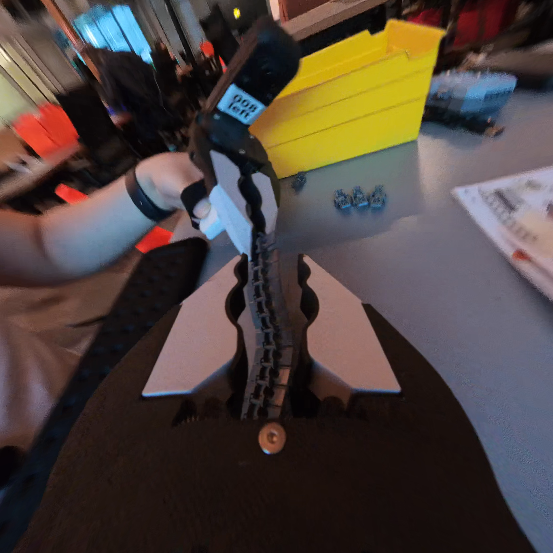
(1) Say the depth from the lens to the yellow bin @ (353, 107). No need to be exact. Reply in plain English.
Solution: From the viewpoint of this photo, the yellow bin @ (353, 107) is 0.28 m away.
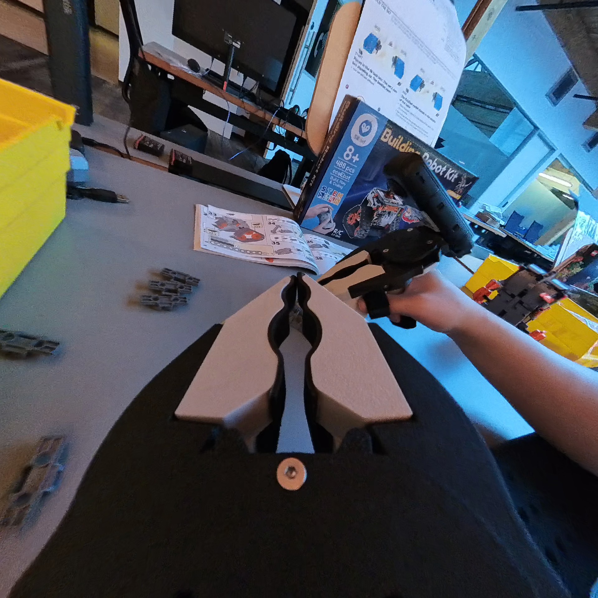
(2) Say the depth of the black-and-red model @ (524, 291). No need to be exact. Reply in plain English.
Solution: From the viewpoint of this photo, the black-and-red model @ (524, 291) is 0.42 m away.
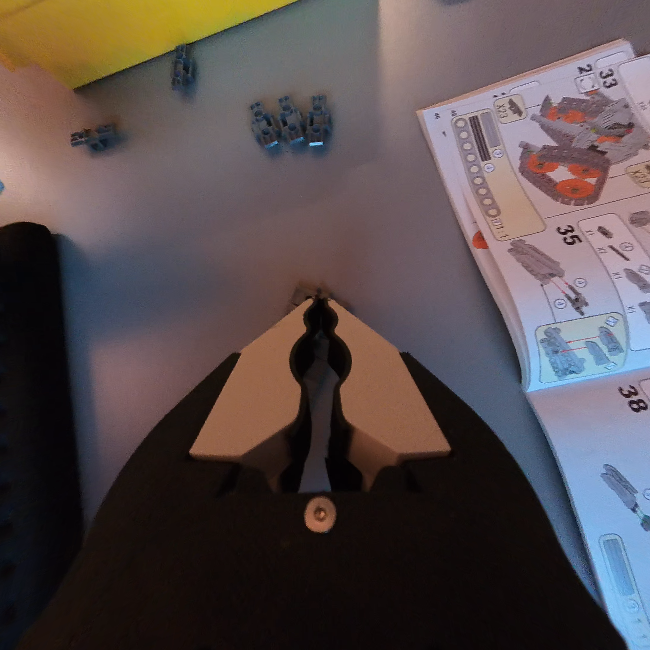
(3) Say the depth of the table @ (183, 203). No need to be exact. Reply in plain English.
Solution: From the viewpoint of this photo, the table @ (183, 203) is 0.20 m away.
